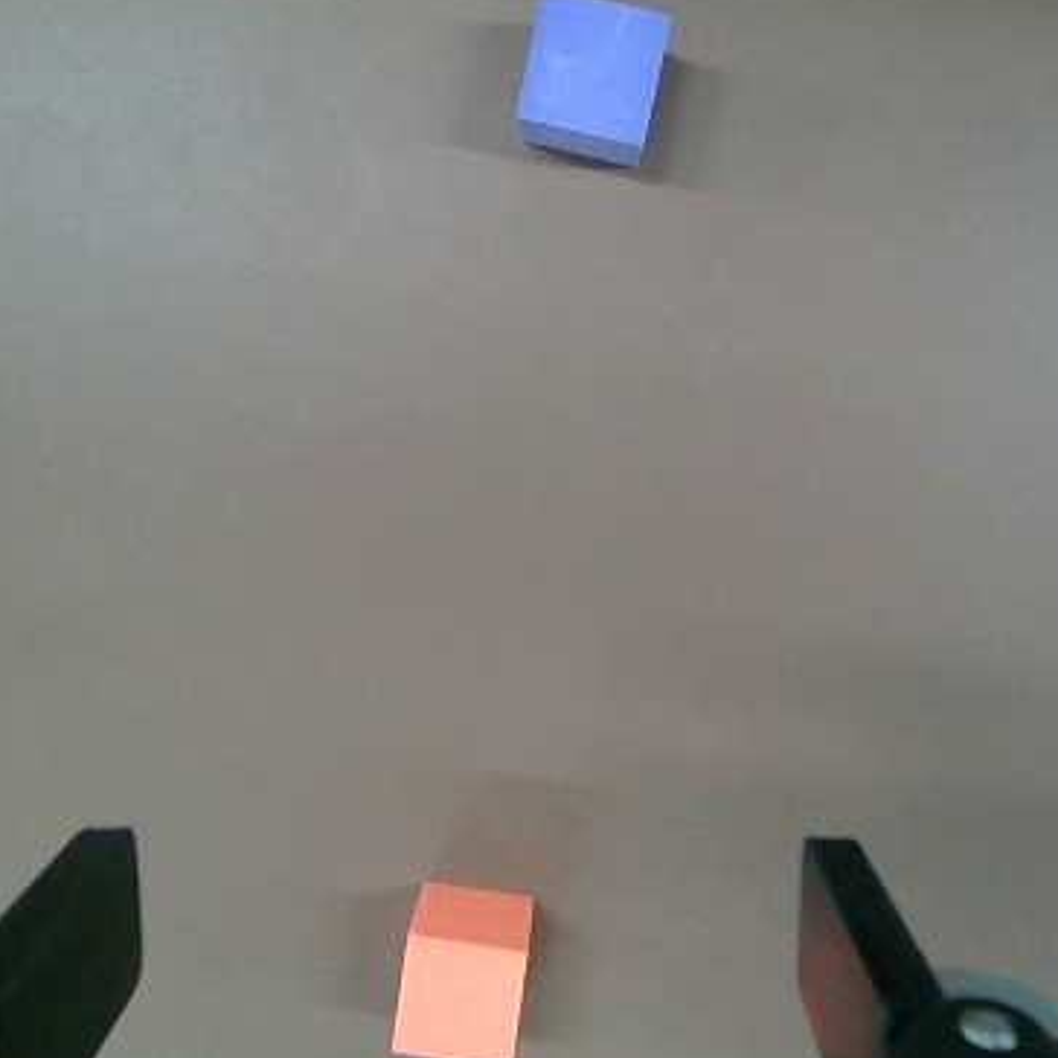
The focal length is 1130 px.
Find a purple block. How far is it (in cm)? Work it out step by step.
Location: (597, 74)
Edge pixels: (527, 63), (658, 93)
Size in the image = √((658 - 527)² + (93 - 63)²) = 134 px
Actual size ≈ 6.1 cm
Distance = focal length · actual size / size in the image = 1130 · 6.1 / 134 = 51.4 cm
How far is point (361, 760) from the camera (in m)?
0.600
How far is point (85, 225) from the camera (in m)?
0.575
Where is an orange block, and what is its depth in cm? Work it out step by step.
Location: (466, 978)
Edge pixels: (401, 966), (527, 984)
Size in the image = √((527 - 401)² + (984 - 966)²) = 127 px
Actual size ≈ 6.3 cm
Distance = focal length · actual size / size in the image = 1130 · 6.3 / 127 = 56.1 cm
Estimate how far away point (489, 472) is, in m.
0.584
